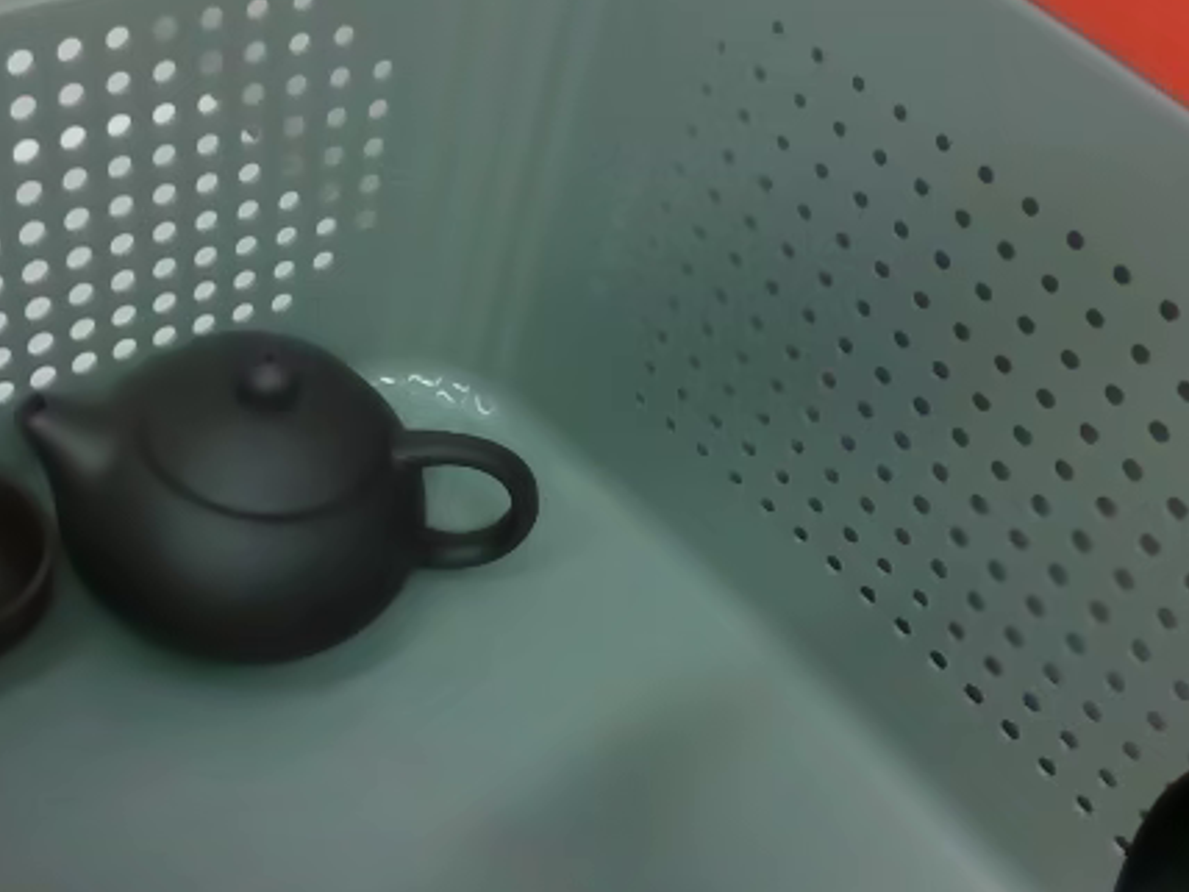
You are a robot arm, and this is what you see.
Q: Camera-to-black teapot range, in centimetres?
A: Relative to the camera, the black teapot sits at a depth of 35.2 cm.
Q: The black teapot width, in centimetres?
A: Width-wise, the black teapot comes in at 8.7 cm.
